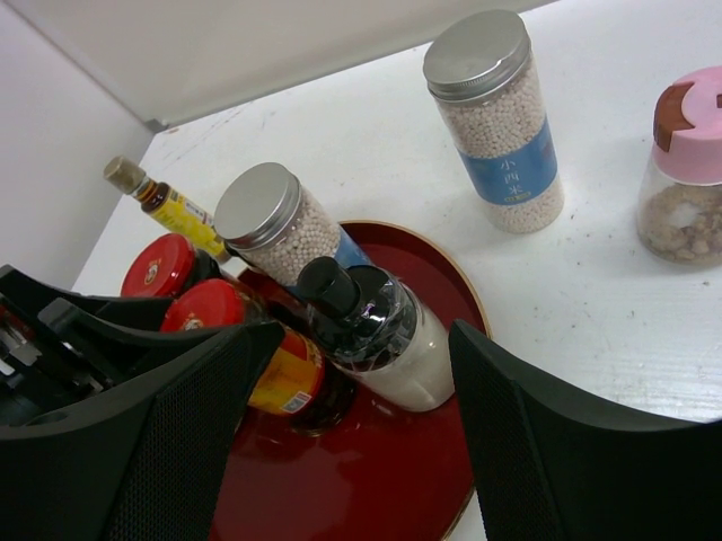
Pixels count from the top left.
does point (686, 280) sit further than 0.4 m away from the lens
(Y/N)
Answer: N
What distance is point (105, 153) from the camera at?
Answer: 0.799 m
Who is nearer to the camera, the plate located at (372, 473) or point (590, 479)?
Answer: Point (590, 479)
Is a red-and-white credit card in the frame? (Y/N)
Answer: N
